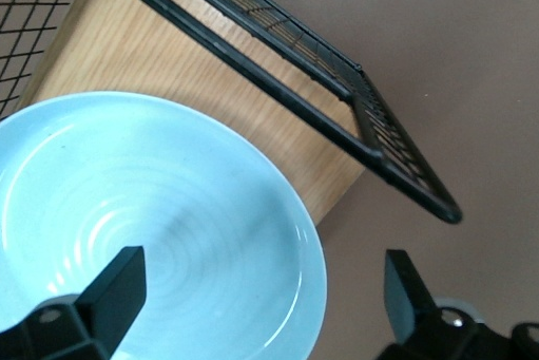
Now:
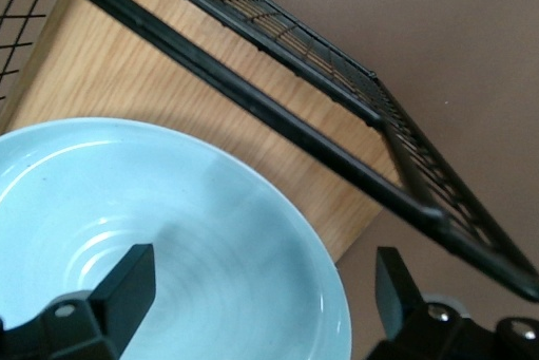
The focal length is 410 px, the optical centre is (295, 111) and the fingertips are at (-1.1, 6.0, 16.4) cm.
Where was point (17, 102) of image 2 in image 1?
[41, 80]
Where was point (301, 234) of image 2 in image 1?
[287, 200]
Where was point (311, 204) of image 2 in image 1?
[296, 173]
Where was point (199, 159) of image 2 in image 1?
[200, 131]
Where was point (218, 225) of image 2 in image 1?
[215, 190]
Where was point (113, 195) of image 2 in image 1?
[123, 162]
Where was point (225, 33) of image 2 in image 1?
[225, 21]
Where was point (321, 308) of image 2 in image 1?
[301, 265]
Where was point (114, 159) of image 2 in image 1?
[125, 130]
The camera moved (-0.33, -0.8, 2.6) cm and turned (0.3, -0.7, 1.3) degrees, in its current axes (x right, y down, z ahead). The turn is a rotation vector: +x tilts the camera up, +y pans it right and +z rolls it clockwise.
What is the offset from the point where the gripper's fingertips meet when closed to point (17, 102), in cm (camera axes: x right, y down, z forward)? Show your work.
Match in image 1: (41, 80)
Lens distortion: small
Corrected for the turn = (41, 80) rotated by (-0.3, 0.7, -1.3) degrees = (47, 88)
Parallax in x = 47 - 17 = 30 px
Pixels from centre = 47 - 295 = -248 px
Depth = (focal length * move right - pixels from centre * move ahead) / parallax = (410 * (-0.33) - (-248) * 2.6) / 30 = (-135.3 - (-644.8)) / 30 = 509.5 / 30 = 17.0 cm
Right of the camera: about -11.7 cm
Down from the camera: about -0.4 cm
Offset = (right, down, depth) - fingertips = (-11.7, -0.4, 17.0) - (-1.1, 6.0, 16.4) = (-10.6, -6.4, 0.6) cm
If I closed now, would that point be between the fingertips? no
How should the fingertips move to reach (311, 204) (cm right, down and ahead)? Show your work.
Match in image 1: (296, 173)
Lens distortion: small
Corrected for the turn = (296, 173) rotated by (-0.3, 0.7, -1.3) degrees = (302, 175)
Parallax in y = 175 - 204 = -29 px
Pixels from centre = 175 - 111 = 64 px
Depth = (focal length * move down - pixels from centre * move ahead) / parallax = (410 * (-0.8) - 64 * 2.6) / (-29) = (-328 - 166.4) / (-29) = -494.4 / (-29) = 17.0 cm
Right of the camera = (x - centre x) * depth / focal length = (311 - 295) * 17.0 / 410 = 0.7 cm
Down from the camera = (y - centre y) * depth / focal length = (204 - 111) * 17.0 / 410 = 3.9 cm
Offset = (right, down, depth) - fingertips = (0.7, 3.9, 17.0) - (-1.1, 6.0, 16.4) = (1.8, -2.1, 0.6) cm
If I closed now, would that point be between the fingertips? no
